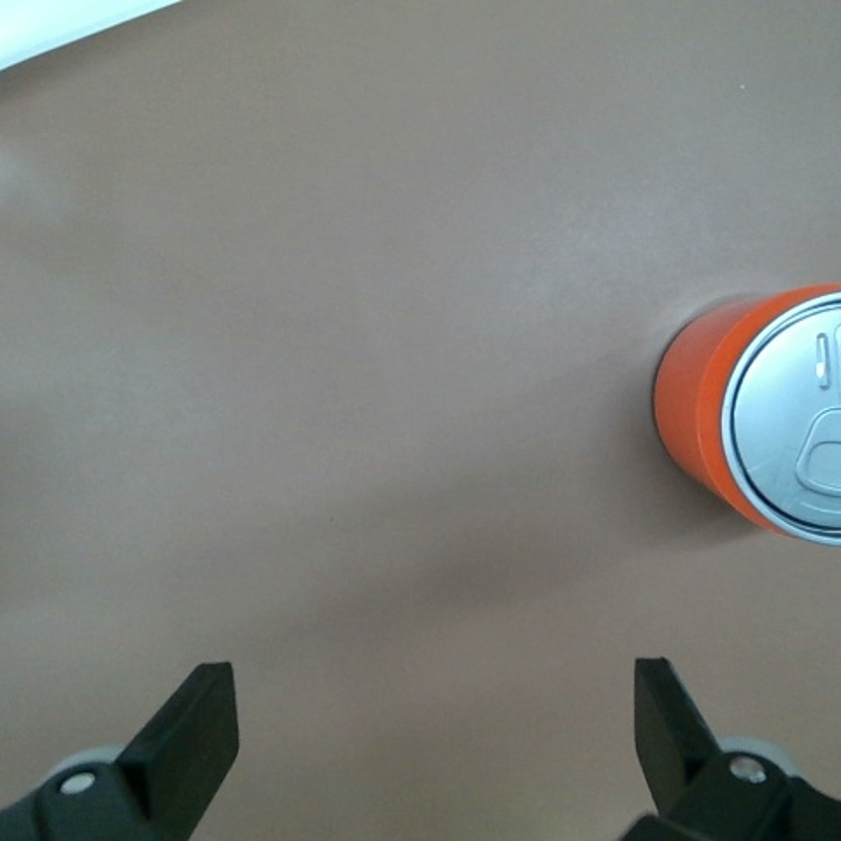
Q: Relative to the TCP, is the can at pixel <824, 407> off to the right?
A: Yes
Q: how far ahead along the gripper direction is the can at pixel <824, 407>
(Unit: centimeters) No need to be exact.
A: About 27 cm
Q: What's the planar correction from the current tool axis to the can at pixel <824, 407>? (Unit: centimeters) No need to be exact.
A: Right by 23 cm; up by 4 cm
